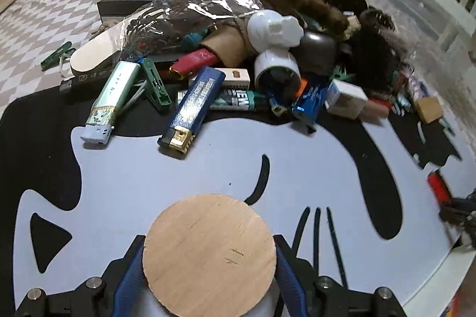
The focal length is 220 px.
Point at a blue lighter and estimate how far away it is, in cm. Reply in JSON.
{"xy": [192, 110], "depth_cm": 15.5}
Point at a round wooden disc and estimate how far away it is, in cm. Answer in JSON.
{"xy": [208, 257], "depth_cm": 9.7}
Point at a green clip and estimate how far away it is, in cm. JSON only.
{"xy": [155, 87], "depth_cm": 16.5}
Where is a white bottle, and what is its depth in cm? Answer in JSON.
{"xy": [275, 30], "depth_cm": 14.7}
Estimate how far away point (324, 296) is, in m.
0.066
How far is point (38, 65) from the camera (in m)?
0.200
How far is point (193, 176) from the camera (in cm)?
14.8
